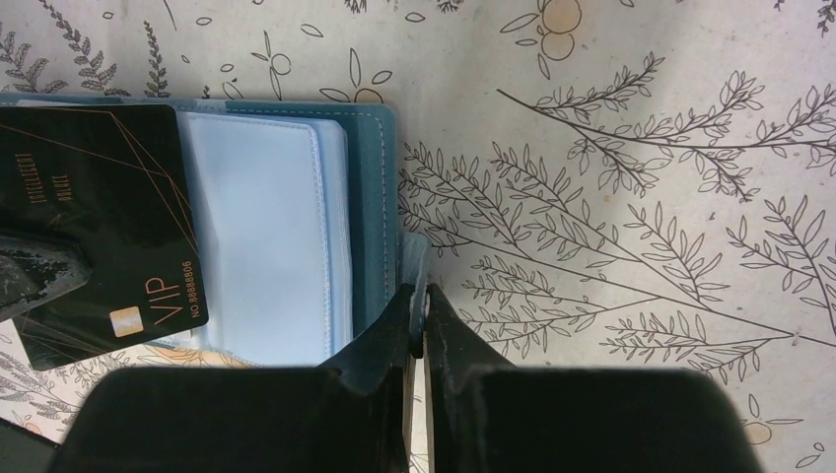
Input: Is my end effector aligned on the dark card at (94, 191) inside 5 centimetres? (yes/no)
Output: No.
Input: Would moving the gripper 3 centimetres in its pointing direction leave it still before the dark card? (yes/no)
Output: No.
